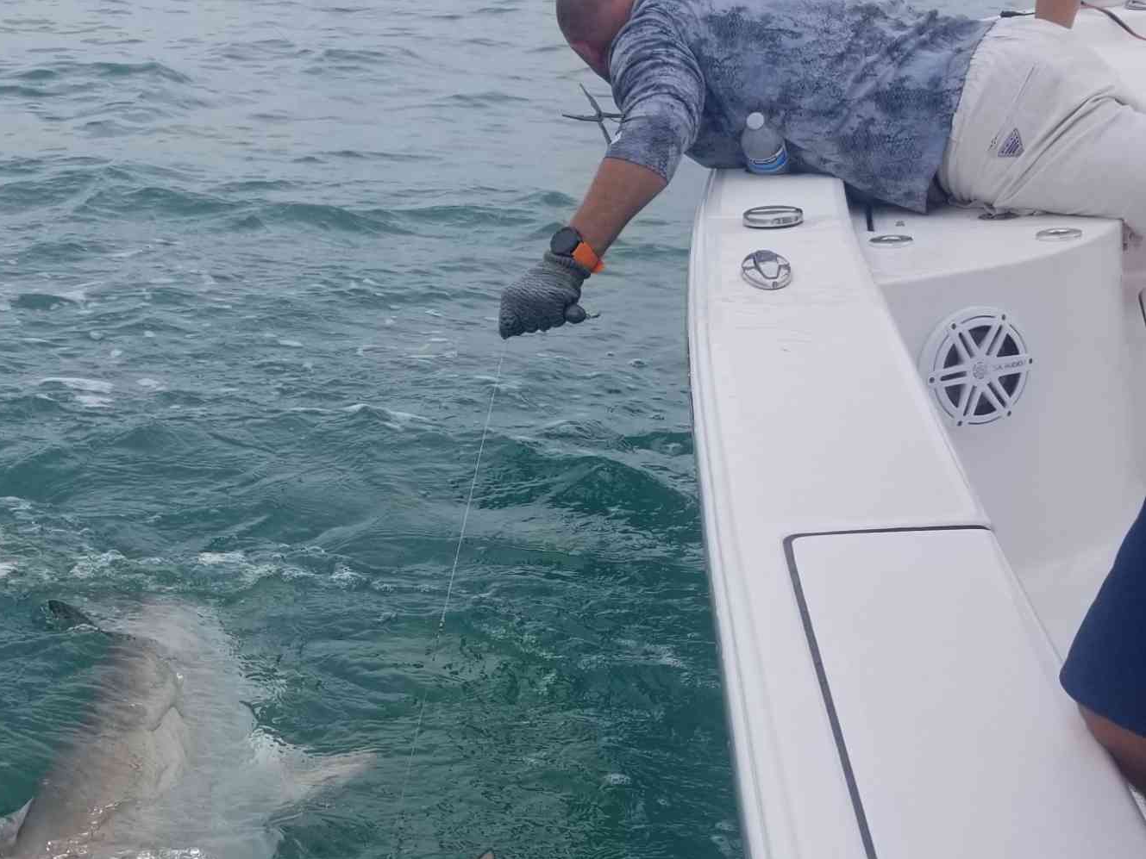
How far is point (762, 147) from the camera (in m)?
4.195
